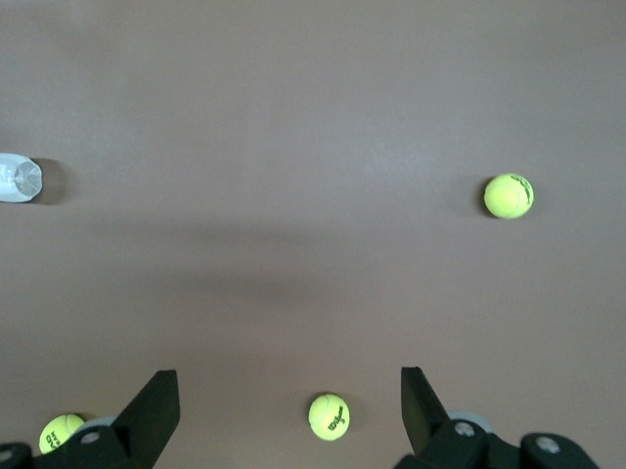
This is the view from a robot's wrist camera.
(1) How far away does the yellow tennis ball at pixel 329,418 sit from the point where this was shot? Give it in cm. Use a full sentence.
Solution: The camera sees the yellow tennis ball at pixel 329,418 at a depth of 60.4 cm.
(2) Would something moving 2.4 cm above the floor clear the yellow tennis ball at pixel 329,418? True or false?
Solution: False.
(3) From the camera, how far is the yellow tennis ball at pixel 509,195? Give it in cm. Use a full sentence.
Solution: The z-distance from the camera to the yellow tennis ball at pixel 509,195 is 54.6 cm.
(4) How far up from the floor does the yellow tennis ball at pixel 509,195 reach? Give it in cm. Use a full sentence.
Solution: The yellow tennis ball at pixel 509,195 stands 5.7 cm high.
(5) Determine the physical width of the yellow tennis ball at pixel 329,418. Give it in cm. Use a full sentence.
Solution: To grasp the yellow tennis ball at pixel 329,418, the gripper must open about 6.6 cm.
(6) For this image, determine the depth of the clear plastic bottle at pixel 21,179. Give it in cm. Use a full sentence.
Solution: Measured from the camera, the clear plastic bottle at pixel 21,179 is 57.9 cm away.
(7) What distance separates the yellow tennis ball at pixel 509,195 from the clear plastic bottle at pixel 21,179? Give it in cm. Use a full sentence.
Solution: As the crow flies, the yellow tennis ball at pixel 509,195 to the clear plastic bottle at pixel 21,179 is 73.7 cm.
